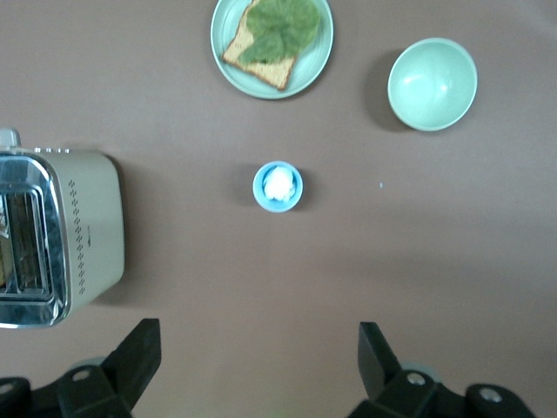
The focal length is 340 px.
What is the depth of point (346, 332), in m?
0.640
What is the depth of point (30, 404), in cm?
9.9
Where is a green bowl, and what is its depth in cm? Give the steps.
Position in the image: (432, 86)
Edges: (393, 65), (471, 103)
Span in the image = √((471 − 393)² + (103 − 65)²) = 87 px
Physical span ≈ 13.4 cm
Distance from the camera = focal length × physical span ÷ span in the image = 340 × 13.4 ÷ 87 = 52.4 cm
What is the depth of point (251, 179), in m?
0.606
